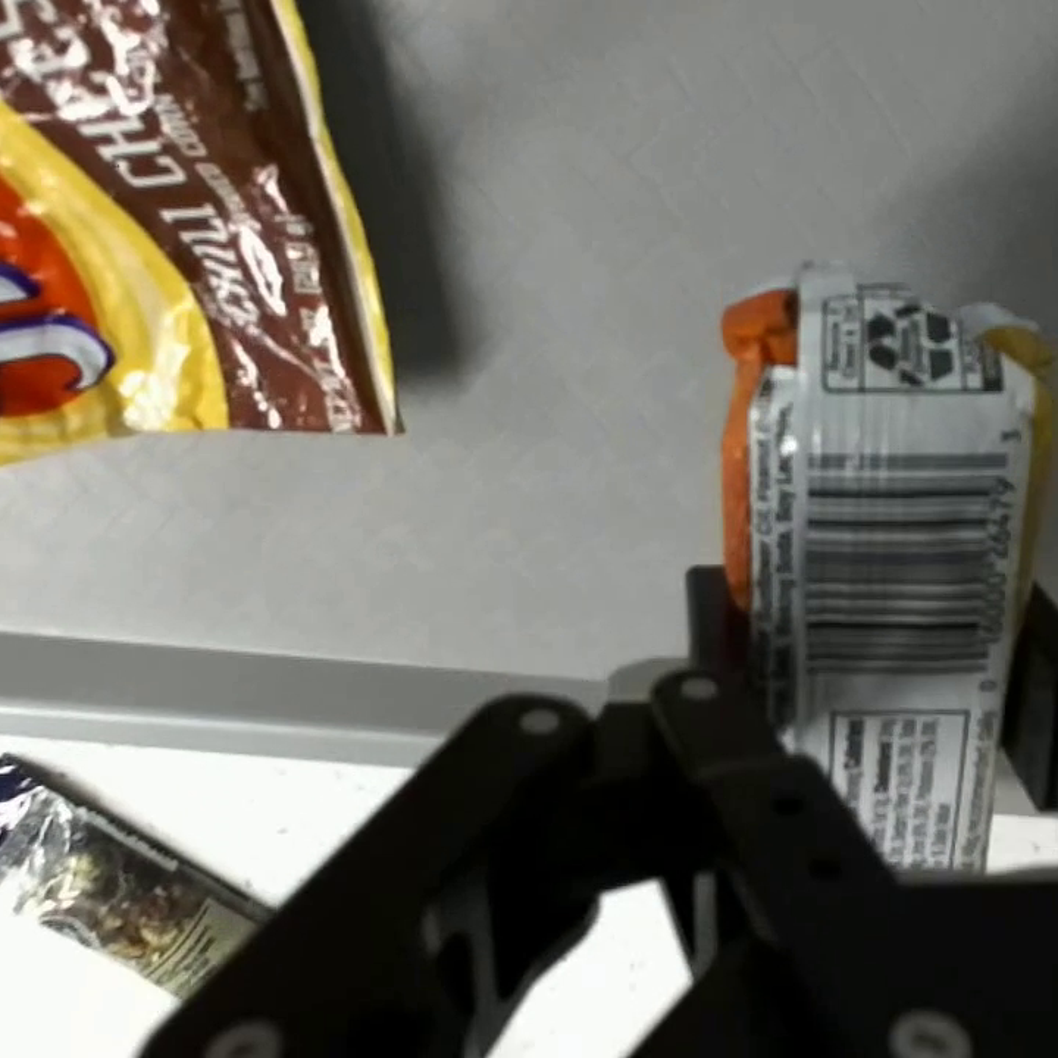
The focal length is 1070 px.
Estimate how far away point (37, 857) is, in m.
0.290
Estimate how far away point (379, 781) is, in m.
0.287
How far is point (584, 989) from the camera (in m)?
0.327
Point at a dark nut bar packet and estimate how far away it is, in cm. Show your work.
Pixel: (81, 872)
Edges: (66, 935), (133, 828)
Apparent size = √((133 - 66)² + (935 - 828)²) = 126 px
Actual size ≈ 3.3 cm
Distance from the camera = focal length × actual size / apparent size = 1070 × 3.3 / 126 = 28.0 cm
